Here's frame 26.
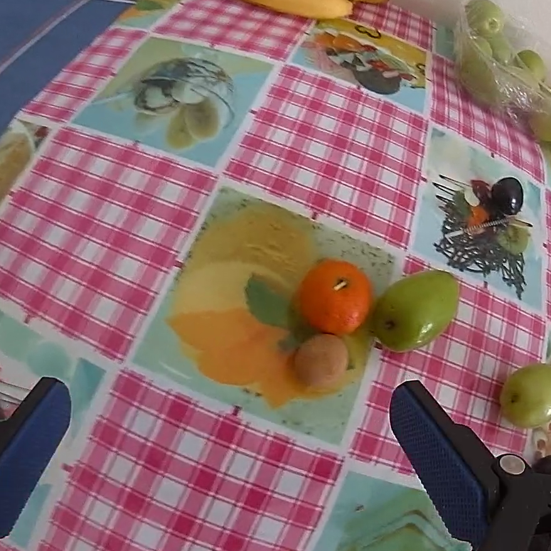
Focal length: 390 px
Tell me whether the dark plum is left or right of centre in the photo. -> right
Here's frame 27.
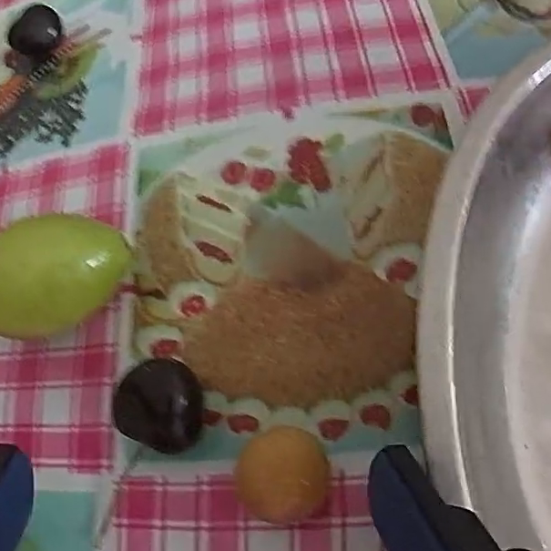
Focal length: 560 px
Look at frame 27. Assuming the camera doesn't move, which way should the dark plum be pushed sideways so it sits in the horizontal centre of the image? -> right
